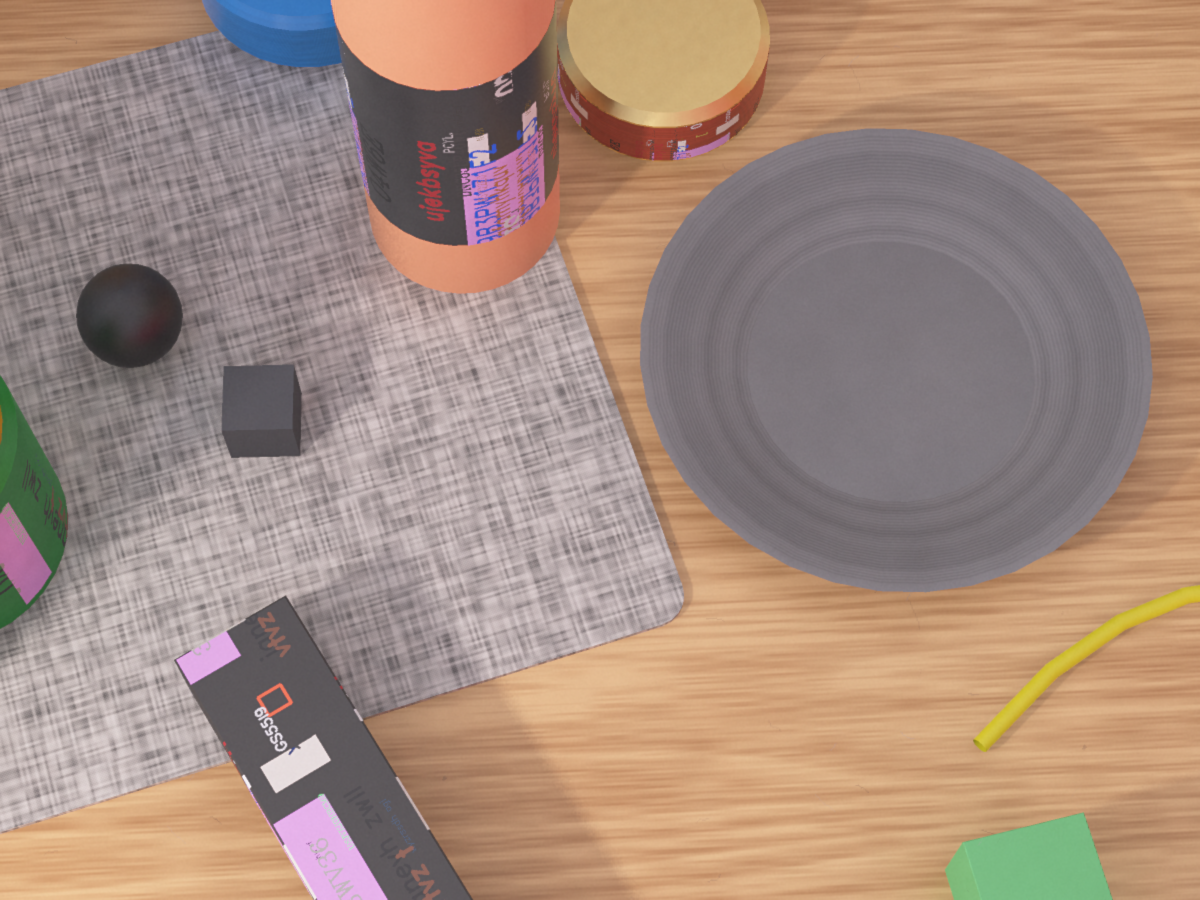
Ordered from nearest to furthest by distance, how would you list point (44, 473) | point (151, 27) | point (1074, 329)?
point (44, 473) → point (1074, 329) → point (151, 27)

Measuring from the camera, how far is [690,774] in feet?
2.749

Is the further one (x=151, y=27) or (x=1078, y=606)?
(x=151, y=27)

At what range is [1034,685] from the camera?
0.845m

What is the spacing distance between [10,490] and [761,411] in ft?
0.928

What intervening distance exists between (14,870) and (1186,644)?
1.422 feet

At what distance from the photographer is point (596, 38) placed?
91.8 centimetres

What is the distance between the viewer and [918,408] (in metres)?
0.890

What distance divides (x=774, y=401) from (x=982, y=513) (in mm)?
90

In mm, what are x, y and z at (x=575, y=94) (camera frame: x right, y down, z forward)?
(-10, -141, 919)

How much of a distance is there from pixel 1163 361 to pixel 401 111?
0.319 metres

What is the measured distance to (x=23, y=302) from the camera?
0.907m

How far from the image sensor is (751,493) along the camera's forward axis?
0.866 meters

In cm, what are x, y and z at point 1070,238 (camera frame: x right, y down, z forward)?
(18.3, -8.2, 90.4)

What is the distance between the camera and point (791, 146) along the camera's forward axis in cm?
91.6

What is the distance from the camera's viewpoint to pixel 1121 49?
0.958 metres

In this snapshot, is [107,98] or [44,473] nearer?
[44,473]
